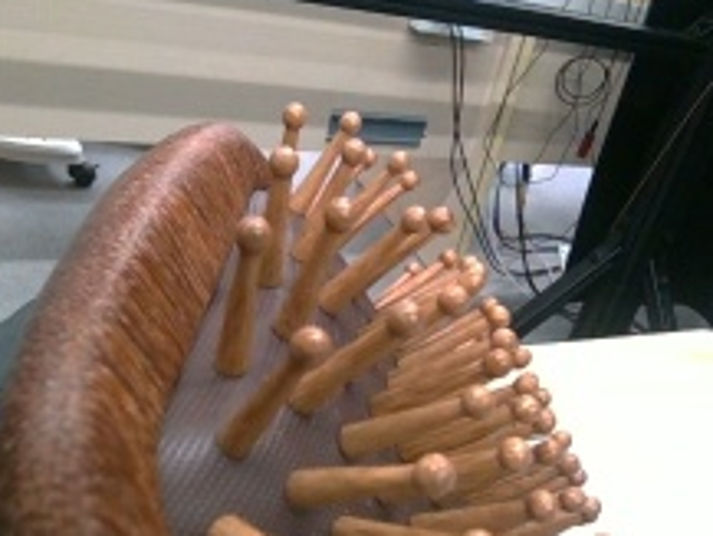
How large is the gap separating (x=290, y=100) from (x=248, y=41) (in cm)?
14.0

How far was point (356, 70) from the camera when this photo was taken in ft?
4.430

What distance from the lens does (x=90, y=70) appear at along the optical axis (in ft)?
3.970

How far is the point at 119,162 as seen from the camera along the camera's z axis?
1883 millimetres

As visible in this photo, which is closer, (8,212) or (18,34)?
(18,34)

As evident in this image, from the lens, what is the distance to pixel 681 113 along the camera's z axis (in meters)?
1.232

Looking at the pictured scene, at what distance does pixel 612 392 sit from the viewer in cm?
42.3

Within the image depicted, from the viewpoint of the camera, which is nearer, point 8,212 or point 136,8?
point 136,8

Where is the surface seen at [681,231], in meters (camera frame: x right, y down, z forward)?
(0.643, -0.071, 1.378)

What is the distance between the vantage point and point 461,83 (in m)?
1.428

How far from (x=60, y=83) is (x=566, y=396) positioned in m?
1.075

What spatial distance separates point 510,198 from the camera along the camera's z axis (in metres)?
1.755

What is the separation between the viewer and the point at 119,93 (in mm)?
1248

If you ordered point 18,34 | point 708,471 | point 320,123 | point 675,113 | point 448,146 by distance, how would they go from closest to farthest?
1. point 708,471
2. point 18,34
3. point 675,113
4. point 320,123
5. point 448,146

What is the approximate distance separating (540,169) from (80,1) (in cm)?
103.1

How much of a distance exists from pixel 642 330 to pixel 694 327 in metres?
0.143

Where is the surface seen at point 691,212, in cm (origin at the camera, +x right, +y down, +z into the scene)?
(65.5, -10.9, 136.0)

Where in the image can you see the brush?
(185, 409)
